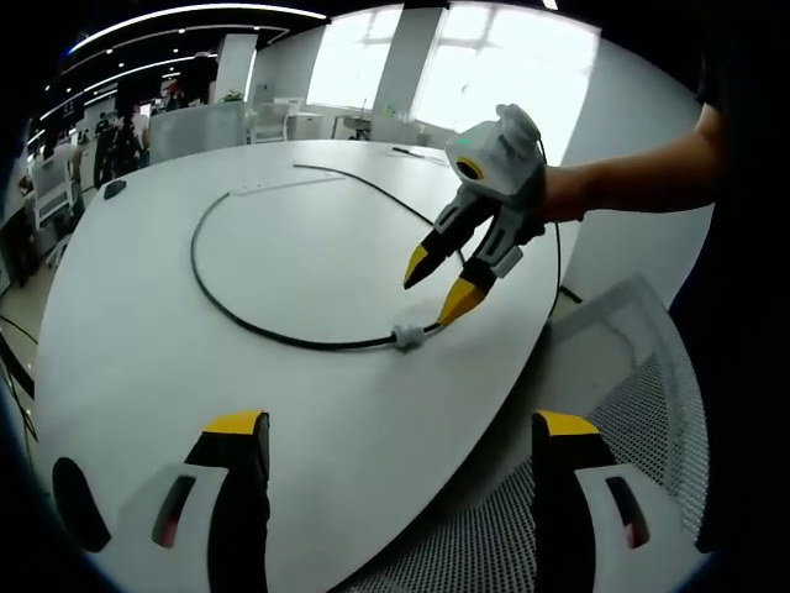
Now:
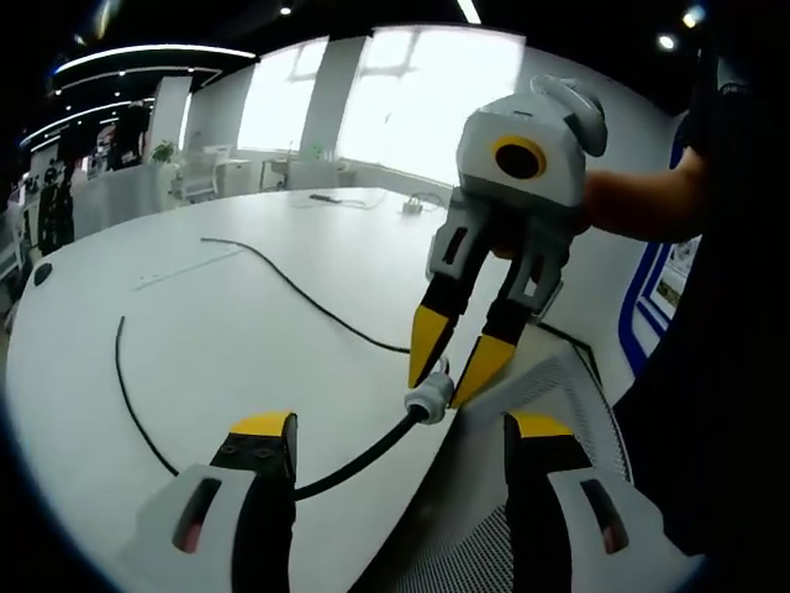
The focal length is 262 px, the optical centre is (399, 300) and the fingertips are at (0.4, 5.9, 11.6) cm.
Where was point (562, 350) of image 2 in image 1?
[633, 276]
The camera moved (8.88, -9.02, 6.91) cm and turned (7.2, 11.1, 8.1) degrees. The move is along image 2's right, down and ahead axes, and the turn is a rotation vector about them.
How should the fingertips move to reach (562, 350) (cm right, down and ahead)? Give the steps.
In image 1: (633, 276)
Lens distortion: too large to triangulate
Estimated depth ~ 23.4 cm
Right of the camera ~ 17.2 cm
Down from the camera ~ 5.3 cm
Offset = (right, down, depth) - fingertips = (17.2, 5.3, 23.4) - (0.4, 5.9, 11.6) = (16.8, -0.6, 11.8) cm
Between the fingers? no
